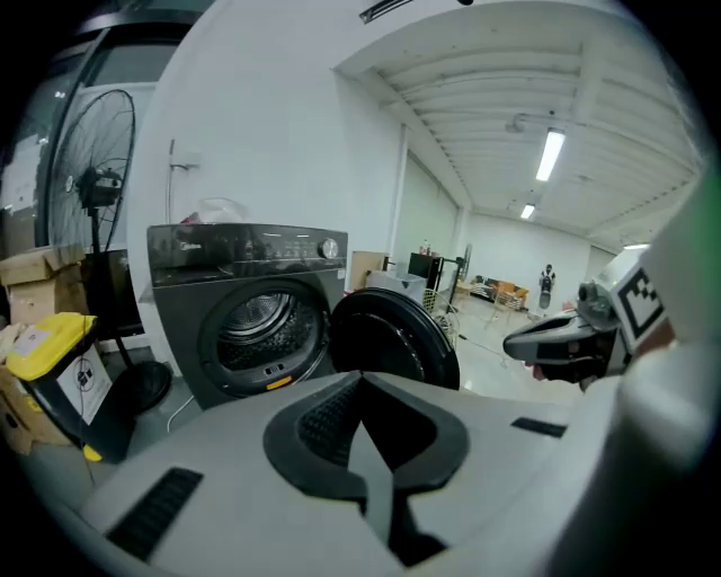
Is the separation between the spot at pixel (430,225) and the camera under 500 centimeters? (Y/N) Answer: Y.
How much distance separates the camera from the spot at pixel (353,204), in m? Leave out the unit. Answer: 1.541
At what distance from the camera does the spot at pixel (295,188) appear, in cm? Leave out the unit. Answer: 110.8
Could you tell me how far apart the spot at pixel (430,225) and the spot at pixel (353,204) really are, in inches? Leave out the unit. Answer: 95.3
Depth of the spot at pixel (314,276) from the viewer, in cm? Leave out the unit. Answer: 55.3
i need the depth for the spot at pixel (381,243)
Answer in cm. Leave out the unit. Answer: 203.9
